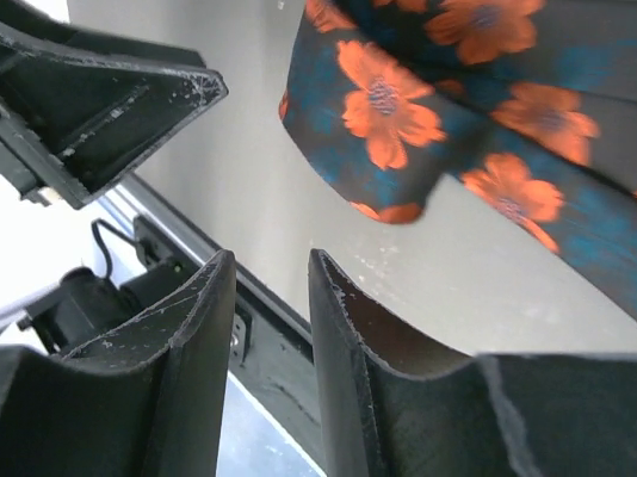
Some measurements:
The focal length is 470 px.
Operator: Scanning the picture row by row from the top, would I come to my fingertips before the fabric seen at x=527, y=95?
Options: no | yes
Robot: no
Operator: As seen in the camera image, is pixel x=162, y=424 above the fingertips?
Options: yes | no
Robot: no
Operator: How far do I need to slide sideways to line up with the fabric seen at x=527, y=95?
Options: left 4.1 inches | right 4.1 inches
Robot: right 4.1 inches
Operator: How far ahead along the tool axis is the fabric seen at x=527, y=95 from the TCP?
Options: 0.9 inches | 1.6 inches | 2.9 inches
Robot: 2.9 inches
